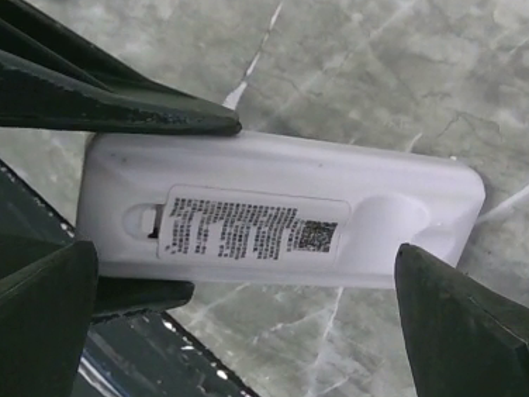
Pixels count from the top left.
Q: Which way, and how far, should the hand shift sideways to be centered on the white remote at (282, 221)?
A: Right 1.1 cm.
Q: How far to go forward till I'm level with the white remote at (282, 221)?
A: 1.4 cm.
